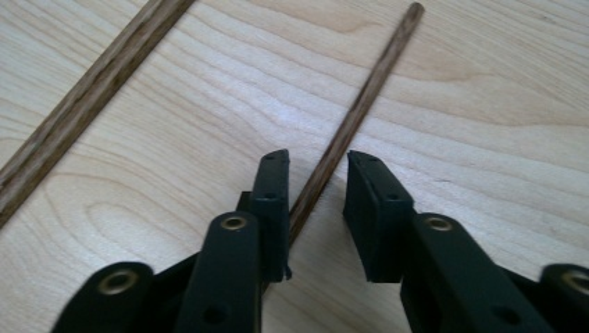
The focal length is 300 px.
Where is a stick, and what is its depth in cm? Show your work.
Location: (27, 168)
Edge pixels: (69, 91), (96, 113)
Size in the image = √((96 − 69)² + (113 − 91)²) = 35 px
Actual size ≈ 1.4 cm
Depth = focal length × actual size ÷ size in the image = 300 × 1.4 ÷ 35 = 12.0 cm
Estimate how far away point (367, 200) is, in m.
0.078
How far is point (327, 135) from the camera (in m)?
0.121
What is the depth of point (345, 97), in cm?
12.6
